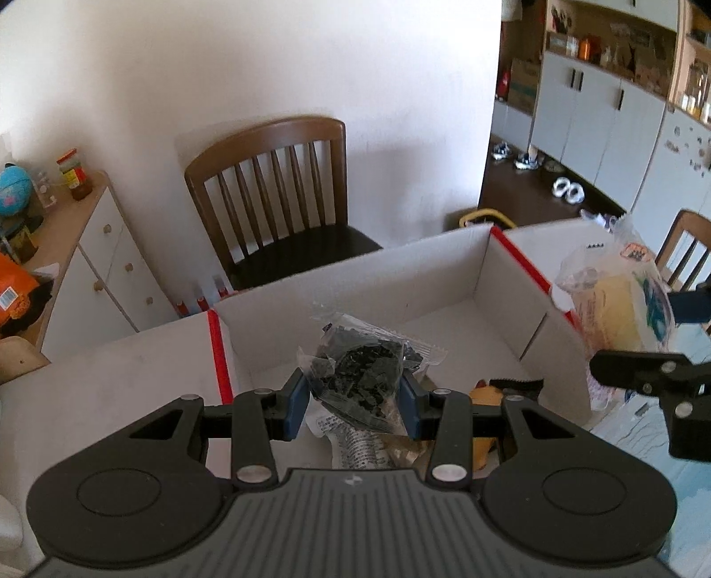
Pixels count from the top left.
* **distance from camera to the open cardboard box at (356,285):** 29.2 cm
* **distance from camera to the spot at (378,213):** 117.0 cm
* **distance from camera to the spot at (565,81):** 151.9 cm
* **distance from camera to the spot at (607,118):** 136.7 cm
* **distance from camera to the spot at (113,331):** 59.5 cm
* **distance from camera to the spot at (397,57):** 77.5 cm
